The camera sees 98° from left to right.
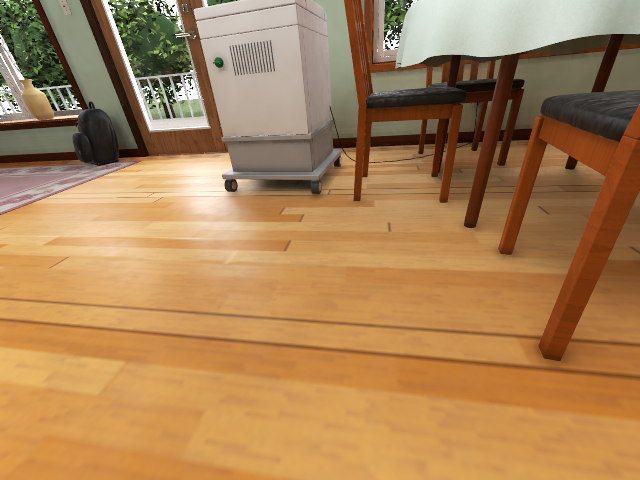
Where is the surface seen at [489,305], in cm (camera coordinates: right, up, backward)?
(44.7, -17.3, -72.9)

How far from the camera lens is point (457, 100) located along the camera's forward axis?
109.4 centimetres

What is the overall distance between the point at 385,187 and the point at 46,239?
5.578ft

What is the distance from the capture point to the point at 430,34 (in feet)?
2.858

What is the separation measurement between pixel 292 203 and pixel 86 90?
2.712 m

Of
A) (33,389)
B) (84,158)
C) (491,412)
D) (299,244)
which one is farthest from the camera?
(84,158)

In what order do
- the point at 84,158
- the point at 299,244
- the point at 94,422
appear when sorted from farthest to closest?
the point at 84,158
the point at 299,244
the point at 94,422

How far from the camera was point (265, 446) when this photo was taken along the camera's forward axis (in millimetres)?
486

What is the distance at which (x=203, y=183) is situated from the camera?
1.893 m

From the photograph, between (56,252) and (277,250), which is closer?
(277,250)

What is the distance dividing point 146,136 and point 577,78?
369.6 cm

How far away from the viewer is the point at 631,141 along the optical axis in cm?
40.1

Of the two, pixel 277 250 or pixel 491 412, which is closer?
pixel 491 412

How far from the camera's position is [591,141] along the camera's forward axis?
510 mm

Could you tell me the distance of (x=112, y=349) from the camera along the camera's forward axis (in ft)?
2.300

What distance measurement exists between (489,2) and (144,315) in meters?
1.258

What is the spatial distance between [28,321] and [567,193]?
2122 mm

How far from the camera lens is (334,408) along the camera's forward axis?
53.3 centimetres

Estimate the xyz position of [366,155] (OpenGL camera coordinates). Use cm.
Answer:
(28.0, 50.8, -166.4)

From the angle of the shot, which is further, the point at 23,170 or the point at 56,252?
the point at 23,170

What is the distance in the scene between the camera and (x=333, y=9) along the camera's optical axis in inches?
80.05

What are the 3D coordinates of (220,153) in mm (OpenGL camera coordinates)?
(-982, 853, -2730)

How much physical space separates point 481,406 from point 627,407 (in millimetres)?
250
